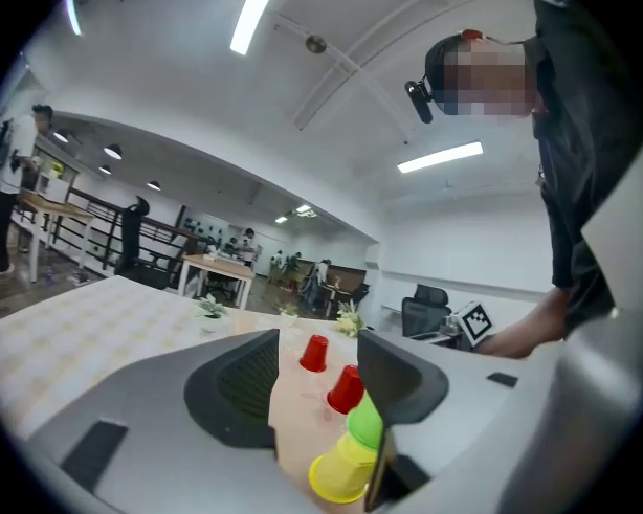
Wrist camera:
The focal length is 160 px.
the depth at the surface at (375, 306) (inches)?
The camera is 136.1 inches from the surface at (375, 306).
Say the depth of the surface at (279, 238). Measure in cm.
542.8 centimetres, roughly.
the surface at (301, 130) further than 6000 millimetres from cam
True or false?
false
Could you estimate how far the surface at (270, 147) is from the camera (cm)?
Roughly 225.2 centimetres.
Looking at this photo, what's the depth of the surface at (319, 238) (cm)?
Estimated at 568.8 centimetres.
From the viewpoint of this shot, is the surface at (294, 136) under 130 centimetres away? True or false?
false
